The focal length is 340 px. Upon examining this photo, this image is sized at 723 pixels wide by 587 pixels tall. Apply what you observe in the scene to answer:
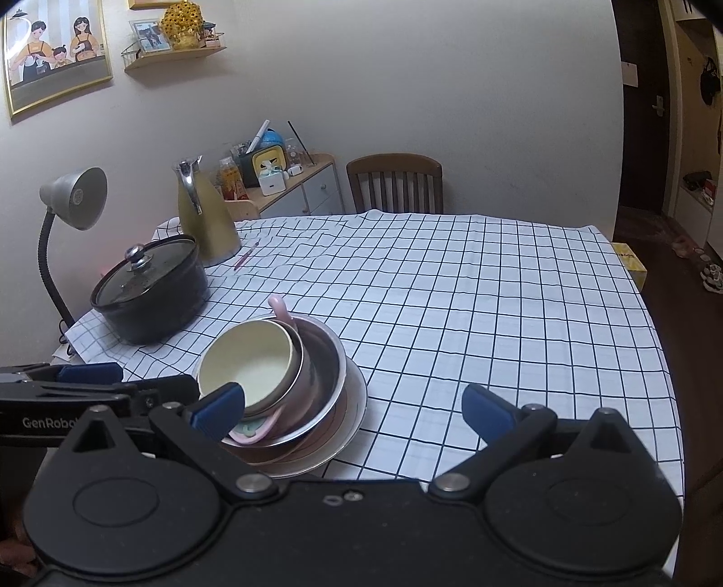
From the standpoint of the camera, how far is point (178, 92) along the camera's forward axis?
97.2cm

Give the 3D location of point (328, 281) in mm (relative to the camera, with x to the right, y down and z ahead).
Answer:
(-51, -50, 647)

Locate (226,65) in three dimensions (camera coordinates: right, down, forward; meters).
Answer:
(-0.579, -1.091, 1.145)

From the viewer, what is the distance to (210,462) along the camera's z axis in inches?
2.38

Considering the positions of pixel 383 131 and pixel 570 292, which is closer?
pixel 570 292

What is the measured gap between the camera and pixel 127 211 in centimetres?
90.6

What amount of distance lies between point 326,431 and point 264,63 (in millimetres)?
1605

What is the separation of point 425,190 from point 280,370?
118.9cm

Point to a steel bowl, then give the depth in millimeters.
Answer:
[326, 375], 349 millimeters

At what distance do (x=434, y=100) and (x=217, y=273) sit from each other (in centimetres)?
104.9

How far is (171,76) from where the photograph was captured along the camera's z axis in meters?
0.915

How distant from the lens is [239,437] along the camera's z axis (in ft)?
0.926

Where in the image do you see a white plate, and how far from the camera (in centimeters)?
[348,434], 33.0 centimeters

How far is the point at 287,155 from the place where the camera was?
1.370m

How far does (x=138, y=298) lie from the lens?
50.1cm

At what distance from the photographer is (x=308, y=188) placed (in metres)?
1.293

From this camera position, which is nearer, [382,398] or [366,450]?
[366,450]

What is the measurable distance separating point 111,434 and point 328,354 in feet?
1.027

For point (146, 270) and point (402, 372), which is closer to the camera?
point (402, 372)
